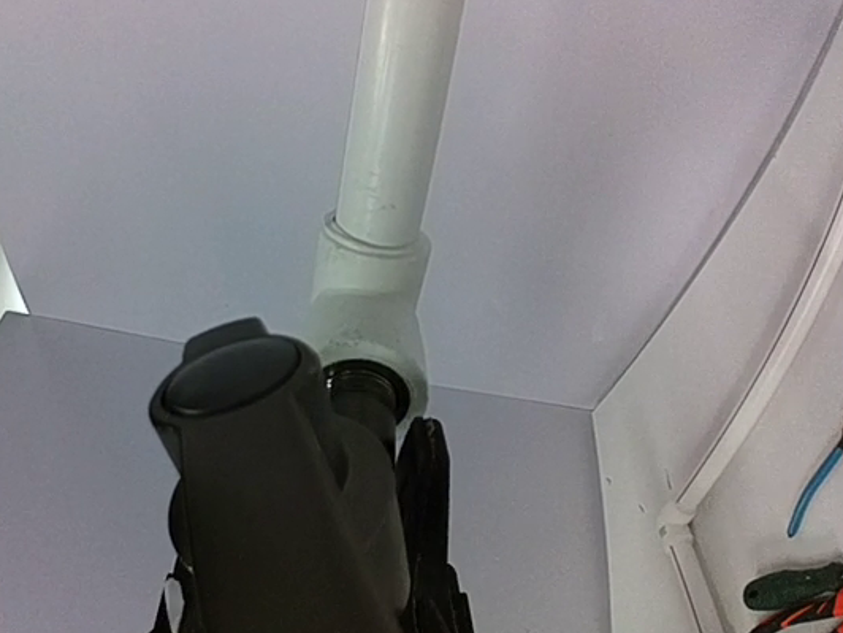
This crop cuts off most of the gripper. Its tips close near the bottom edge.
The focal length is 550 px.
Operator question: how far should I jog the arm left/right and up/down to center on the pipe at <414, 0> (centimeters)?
right: 1.7 cm, up: 11.2 cm
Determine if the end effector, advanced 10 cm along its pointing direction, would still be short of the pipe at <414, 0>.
no
